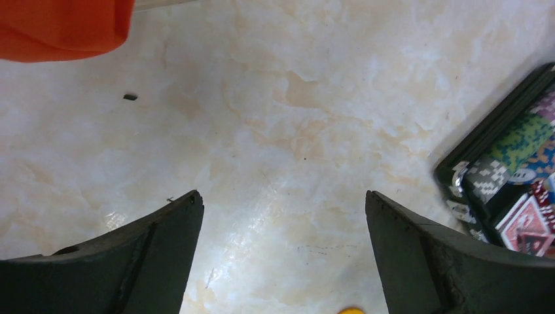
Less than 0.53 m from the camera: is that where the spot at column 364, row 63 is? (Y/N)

Y

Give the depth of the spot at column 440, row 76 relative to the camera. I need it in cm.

29.7 cm

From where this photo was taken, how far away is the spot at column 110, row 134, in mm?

209 mm

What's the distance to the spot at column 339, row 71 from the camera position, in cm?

25.9 cm

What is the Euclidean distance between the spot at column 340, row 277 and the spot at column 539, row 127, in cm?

26.2 cm

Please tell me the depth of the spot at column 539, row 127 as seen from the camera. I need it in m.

0.293 m

